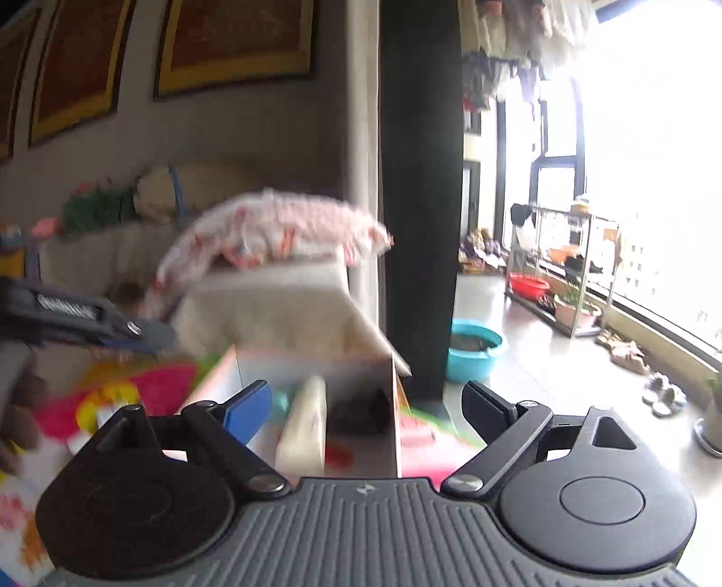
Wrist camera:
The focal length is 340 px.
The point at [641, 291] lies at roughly 1.6 m from the camera.
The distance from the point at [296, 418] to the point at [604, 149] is 2.6 m.
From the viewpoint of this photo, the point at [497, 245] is 3.3 m away.
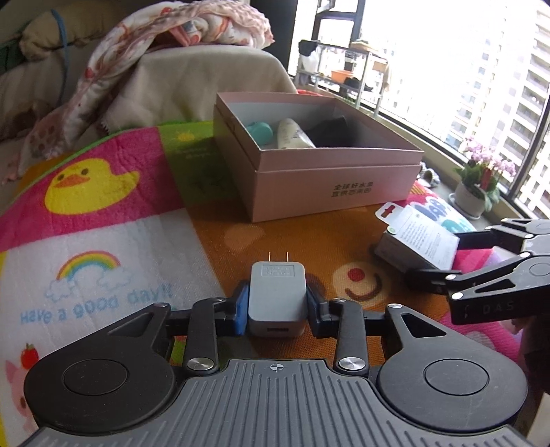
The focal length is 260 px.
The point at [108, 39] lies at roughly 0.3 m from the camera.
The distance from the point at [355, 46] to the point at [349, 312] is 2.3 m.
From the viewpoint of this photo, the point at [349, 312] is 0.1 m away.
